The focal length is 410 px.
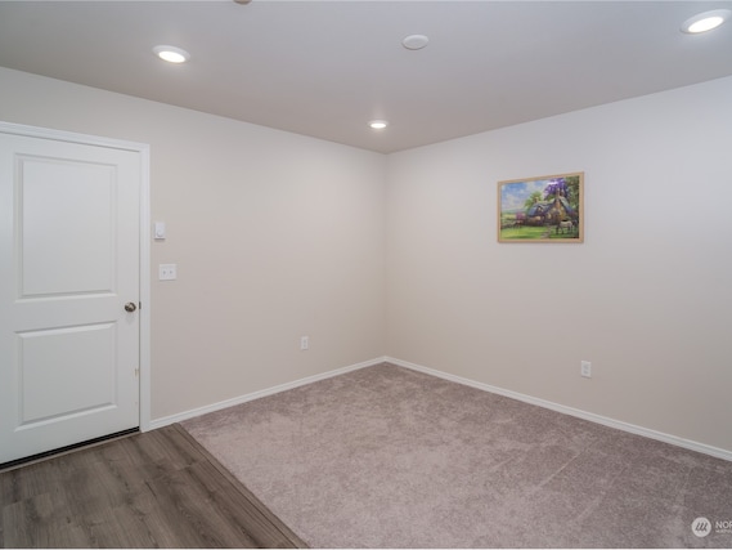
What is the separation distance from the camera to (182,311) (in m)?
3.25

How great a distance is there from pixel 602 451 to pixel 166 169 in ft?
12.1

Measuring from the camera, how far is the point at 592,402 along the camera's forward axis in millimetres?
3198

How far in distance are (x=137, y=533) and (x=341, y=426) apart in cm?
146

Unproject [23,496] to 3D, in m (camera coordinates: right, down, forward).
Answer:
(-1.87, 1.21, 2.29)

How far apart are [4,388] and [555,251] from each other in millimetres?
3975

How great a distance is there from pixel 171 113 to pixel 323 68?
1390mm

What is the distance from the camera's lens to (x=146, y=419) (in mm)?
3091

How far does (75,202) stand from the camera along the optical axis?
275 cm

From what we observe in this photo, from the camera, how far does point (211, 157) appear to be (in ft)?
11.0

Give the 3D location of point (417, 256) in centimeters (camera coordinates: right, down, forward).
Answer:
(56, -20, 446)

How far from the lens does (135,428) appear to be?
3069 mm

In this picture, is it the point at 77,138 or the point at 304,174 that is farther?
the point at 304,174

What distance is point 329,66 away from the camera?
2.43 m

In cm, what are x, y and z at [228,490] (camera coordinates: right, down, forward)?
(-77, 121, 233)

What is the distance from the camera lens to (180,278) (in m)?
3.24

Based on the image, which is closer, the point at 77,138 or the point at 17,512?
the point at 17,512

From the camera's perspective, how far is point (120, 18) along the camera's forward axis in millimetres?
1963

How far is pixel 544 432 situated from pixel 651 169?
6.66ft

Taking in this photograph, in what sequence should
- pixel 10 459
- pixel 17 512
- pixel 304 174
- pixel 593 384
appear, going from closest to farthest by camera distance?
pixel 17 512 → pixel 10 459 → pixel 593 384 → pixel 304 174

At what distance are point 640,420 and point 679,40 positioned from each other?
2.47 m

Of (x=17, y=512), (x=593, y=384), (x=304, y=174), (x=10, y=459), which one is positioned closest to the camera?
(x=17, y=512)
